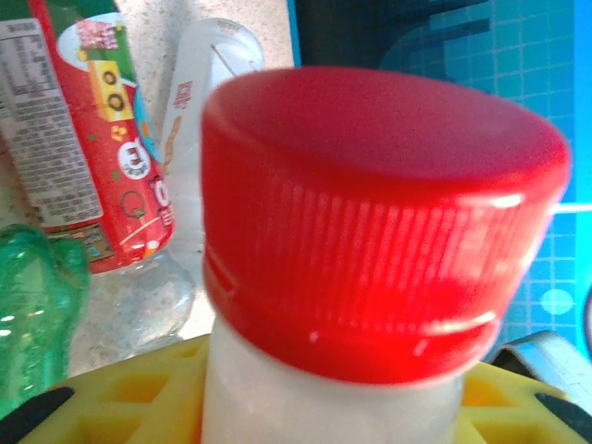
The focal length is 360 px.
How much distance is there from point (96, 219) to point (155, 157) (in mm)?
42

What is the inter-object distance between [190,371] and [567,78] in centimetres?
66.1

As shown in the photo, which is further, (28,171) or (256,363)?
(28,171)

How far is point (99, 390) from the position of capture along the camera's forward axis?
63mm

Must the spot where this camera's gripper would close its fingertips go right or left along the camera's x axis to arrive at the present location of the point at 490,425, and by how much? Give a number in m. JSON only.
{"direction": "right", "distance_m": 0.030}

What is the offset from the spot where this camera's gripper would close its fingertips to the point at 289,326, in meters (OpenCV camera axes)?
(-0.002, -0.019, -0.041)

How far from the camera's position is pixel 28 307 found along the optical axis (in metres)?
0.122

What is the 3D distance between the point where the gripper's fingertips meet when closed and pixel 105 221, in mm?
112

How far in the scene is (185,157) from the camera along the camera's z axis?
0.762ft

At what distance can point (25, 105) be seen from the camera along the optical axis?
14.0cm

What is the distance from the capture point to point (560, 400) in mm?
60

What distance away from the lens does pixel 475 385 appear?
0.225 feet

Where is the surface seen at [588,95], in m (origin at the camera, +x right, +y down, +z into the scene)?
(0.424, -0.182, 0.517)

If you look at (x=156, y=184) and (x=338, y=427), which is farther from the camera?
(x=156, y=184)

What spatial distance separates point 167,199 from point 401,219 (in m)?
0.162

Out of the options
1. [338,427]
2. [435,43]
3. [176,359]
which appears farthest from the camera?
[435,43]

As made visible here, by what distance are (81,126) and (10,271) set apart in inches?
2.47

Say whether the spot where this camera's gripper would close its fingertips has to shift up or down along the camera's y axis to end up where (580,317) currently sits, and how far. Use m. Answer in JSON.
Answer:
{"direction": "down", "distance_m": 0.119}

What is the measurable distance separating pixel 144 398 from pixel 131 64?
0.153 meters

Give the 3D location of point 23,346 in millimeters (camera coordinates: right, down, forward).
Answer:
(-91, 42, 120)

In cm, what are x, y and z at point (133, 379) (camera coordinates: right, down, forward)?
(-3.2, 3.1, 7.0)

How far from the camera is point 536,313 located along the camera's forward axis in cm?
59.0

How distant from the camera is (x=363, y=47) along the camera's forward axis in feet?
2.004

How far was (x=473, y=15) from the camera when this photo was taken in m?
0.549

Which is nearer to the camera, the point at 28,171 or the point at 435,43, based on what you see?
the point at 28,171

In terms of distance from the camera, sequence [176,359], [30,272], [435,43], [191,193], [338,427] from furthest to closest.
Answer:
[435,43] → [191,193] → [30,272] → [176,359] → [338,427]
